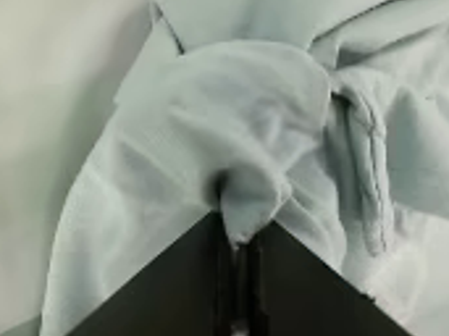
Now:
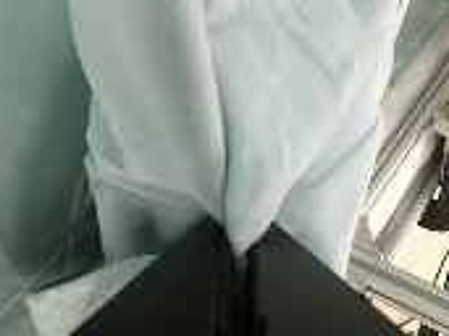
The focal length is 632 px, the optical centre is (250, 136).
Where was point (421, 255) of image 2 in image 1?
out of view
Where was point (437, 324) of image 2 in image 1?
out of view
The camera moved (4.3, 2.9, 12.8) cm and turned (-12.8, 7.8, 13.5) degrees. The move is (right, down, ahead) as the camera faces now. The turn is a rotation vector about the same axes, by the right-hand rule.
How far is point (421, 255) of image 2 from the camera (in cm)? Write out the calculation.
In image 1: out of view, so can't triangulate
Depth by eye ≈ 76.2 cm
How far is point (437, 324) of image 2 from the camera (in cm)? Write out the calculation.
In image 1: out of view, so can't triangulate
Depth by eye ≈ 39.1 cm
